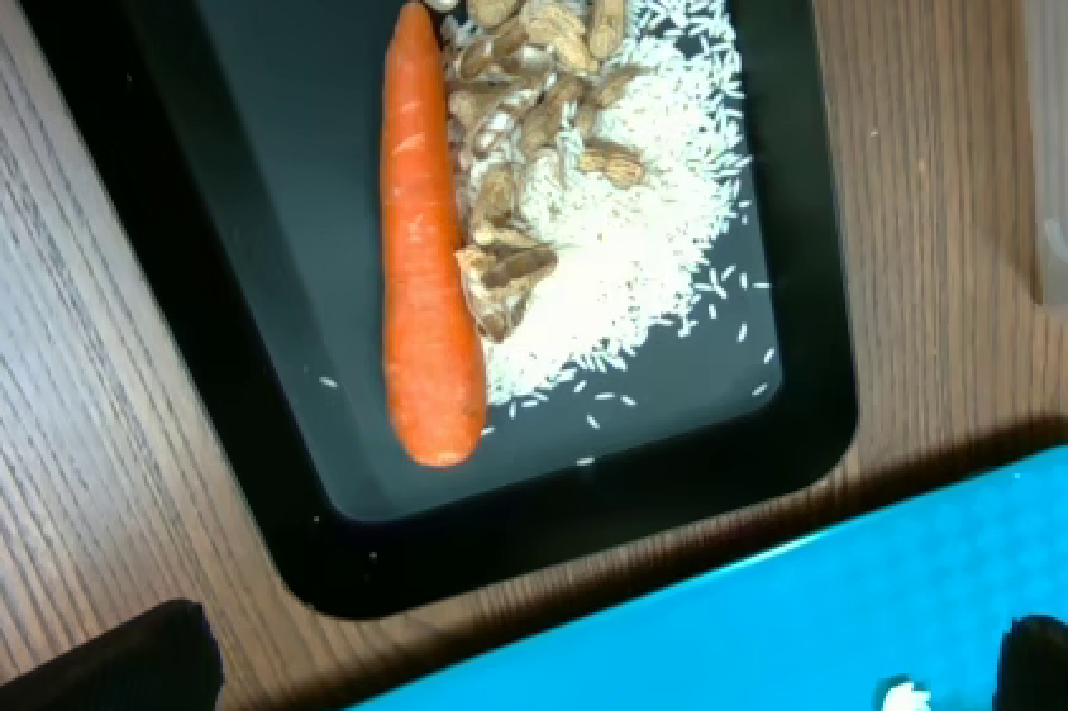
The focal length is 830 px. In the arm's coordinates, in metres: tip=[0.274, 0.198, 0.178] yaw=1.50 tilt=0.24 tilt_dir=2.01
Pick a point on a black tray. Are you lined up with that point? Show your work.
Black tray: at (229, 125)
Spot straight below the gripper: (496, 297)
Gap right in the picture ≈ -0.073 m
Gap up in the picture ≈ 0.047 m
Picture right, in the arm's axes = (cos(yaw), sin(yaw)) = (cos(1.50), sin(1.50)) = (0.071, 0.997)
Picture up, in the arm's axes = (-sin(yaw), cos(yaw)) = (-0.997, 0.071)
Move = gap right × picture right + gap up × picture up = -0.073 × (0.071, 0.997) + 0.047 × (-0.997, 0.071) = (-0.052, -0.069) m
Goal = tip + move = (0.274, 0.198) + (-0.052, -0.069) = (0.222, 0.129) m
Distance to move = √((-0.052)² + (-0.069)²) = 0.086 m
Lined up (within 0.02 m)? 0.086 ≥ 0.02, so no
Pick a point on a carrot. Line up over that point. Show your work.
Carrot: at (431, 337)
Spot straight below the gripper: (496, 297)
Gap right in the picture ≈ -0.018 m
Gap up in the picture ≈ -0.011 m
Picture right, in the arm's axes = (cos(yaw), sin(yaw)) = (cos(1.50), sin(1.50)) = (0.071, 0.997)
Picture up, in the arm's axes = (-sin(yaw), cos(yaw)) = (-0.997, 0.071)
Move = gap right × picture right + gap up × picture up = -0.018 × (0.071, 0.997) + (-0.011) × (-0.997, 0.071) = (0.010, -0.019) m
Goal = tip + move = (0.274, 0.198) + (0.010, -0.019) = (0.284, 0.179) m
Distance to move = √(0.010² + (-0.019)²) = 0.021 m
Lined up already (within 0.02 m)? 0.021 ≥ 0.02, so no
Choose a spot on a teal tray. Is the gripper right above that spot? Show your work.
Teal tray: at (694, 697)
Spot straight below the gripper: (496, 297)
Gap right in the picture ≈ 0.078 m
Gap up in the picture ≈ -0.186 m
Picture right, in the arm's axes = (cos(yaw), sin(yaw)) = (cos(1.50), sin(1.50)) = (0.071, 0.997)
Picture up, in the arm's axes = (-sin(yaw), cos(yaw)) = (-0.997, 0.071)
Move = gap right × picture right + gap up × picture up = 0.078 × (0.071, 0.997) + (-0.186) × (-0.997, 0.071) = (0.191, 0.065) m
Goal = tip + move = (0.274, 0.198) + (0.191, 0.065) = (0.465, 0.263) m
Distance to move = √(0.191² + 0.065²) = 0.202 m
Lined up (within 0.02 m)? 0.202 ≥ 0.02, so no
